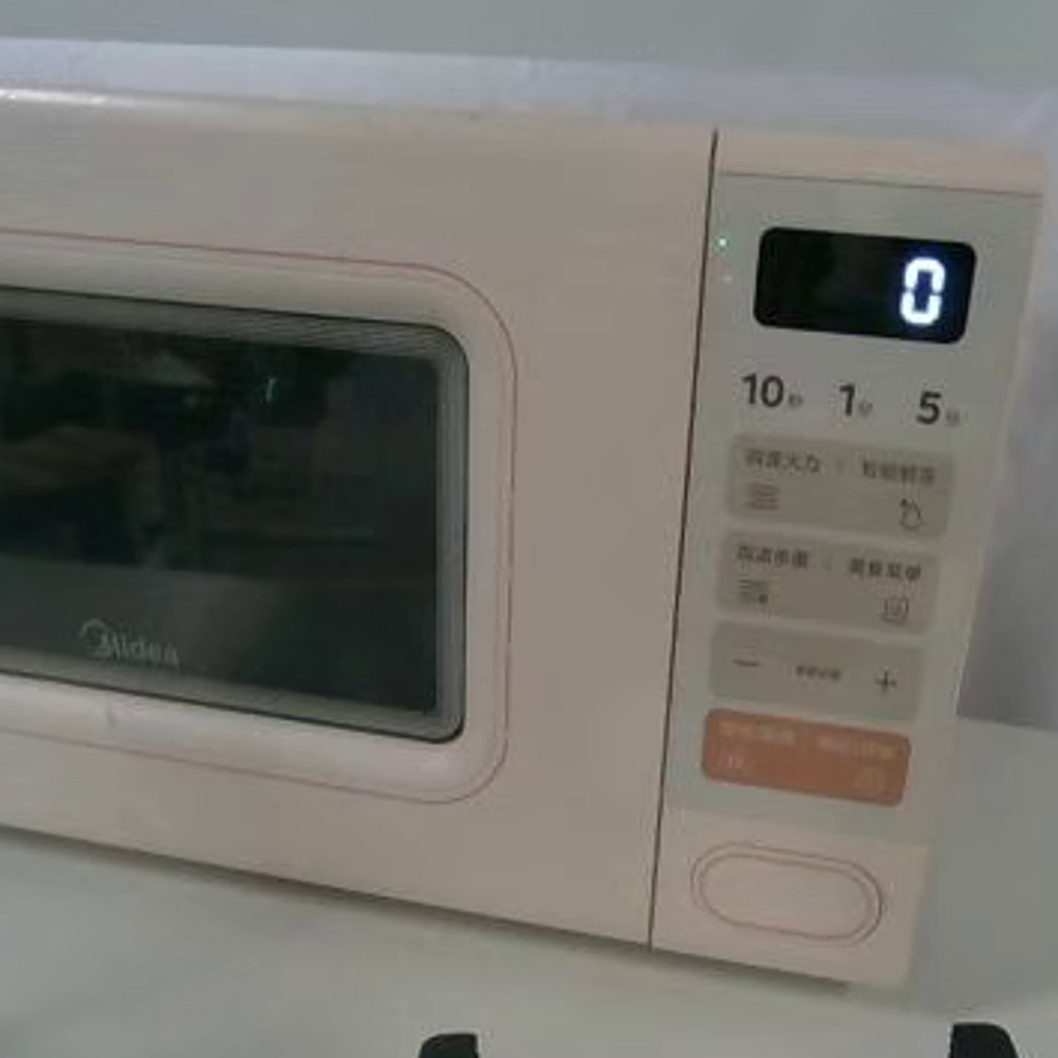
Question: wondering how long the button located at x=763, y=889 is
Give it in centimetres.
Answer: 5.7 centimetres

